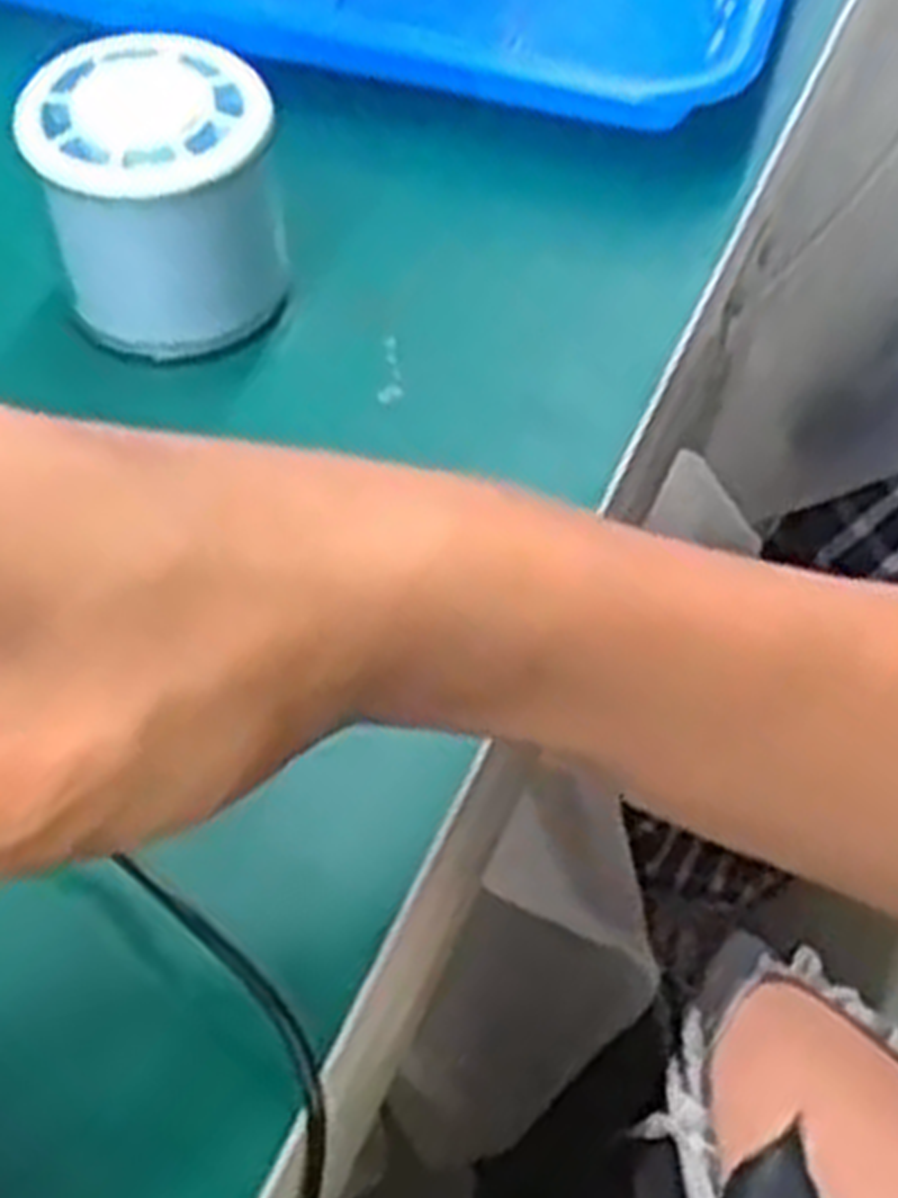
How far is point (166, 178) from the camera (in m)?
0.41
